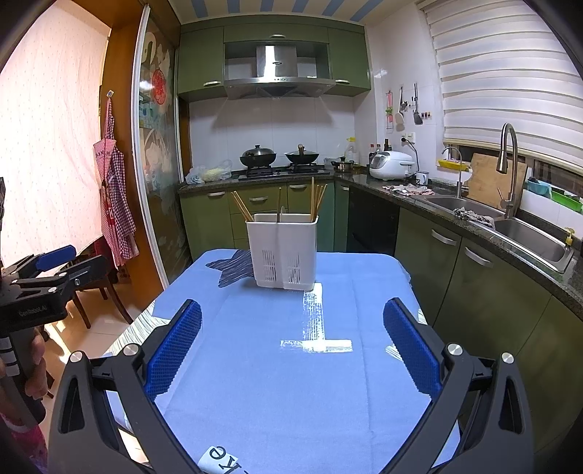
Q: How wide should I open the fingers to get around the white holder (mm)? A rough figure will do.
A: Best guess: 138 mm.
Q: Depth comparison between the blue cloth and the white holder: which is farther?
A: The white holder is the more distant one.
